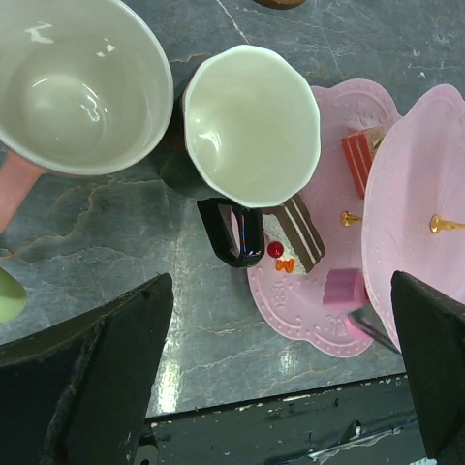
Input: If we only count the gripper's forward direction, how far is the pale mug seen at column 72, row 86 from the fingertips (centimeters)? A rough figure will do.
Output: Close to 15 centimeters.
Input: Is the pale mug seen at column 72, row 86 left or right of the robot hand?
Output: It's left for the pale mug seen at column 72, row 86.
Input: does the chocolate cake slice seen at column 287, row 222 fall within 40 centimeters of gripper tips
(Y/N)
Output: Y
